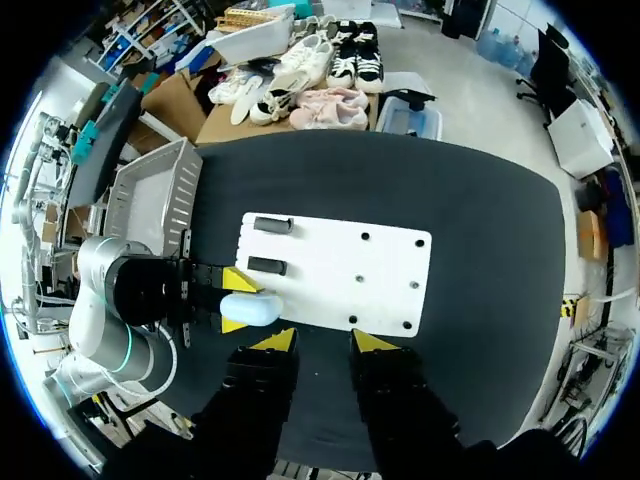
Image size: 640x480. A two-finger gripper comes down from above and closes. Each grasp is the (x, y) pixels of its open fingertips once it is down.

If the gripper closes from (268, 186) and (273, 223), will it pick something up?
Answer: No

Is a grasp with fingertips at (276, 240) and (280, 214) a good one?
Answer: Yes

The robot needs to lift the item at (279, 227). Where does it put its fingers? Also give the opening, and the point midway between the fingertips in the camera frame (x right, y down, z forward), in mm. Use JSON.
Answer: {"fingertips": [[275, 240], [280, 214]], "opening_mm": 41, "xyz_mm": [-70, -36, 313]}

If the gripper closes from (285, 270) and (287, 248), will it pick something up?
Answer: No

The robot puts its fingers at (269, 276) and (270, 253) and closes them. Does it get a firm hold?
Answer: Yes

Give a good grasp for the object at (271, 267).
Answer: [[269, 279], [273, 252]]

